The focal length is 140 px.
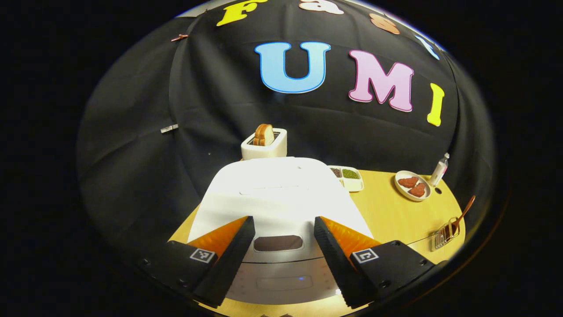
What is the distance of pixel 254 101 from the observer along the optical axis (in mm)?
587

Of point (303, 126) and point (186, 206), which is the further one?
point (186, 206)

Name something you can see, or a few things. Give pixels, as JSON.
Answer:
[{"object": "rice cooker", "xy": [281, 189]}]

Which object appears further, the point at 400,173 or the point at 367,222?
the point at 400,173

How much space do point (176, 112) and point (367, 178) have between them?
3.337ft

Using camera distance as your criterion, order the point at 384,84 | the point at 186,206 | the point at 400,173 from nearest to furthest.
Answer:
the point at 384,84
the point at 400,173
the point at 186,206

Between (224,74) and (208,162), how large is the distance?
1.817ft

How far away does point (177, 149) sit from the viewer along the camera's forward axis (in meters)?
0.632

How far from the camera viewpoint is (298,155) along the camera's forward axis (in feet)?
2.260

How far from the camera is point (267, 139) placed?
46.1 centimetres

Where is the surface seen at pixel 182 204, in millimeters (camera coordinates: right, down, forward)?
(-627, 314, 673)

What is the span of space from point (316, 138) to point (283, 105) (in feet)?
0.748

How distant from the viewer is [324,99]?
525mm

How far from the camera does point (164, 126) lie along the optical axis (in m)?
0.523

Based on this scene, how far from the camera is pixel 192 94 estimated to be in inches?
21.57

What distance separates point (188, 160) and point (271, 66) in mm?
712

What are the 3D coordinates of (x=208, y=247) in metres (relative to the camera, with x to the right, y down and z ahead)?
(-0.061, 0.081, 0.082)

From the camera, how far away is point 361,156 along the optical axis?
61.9 cm
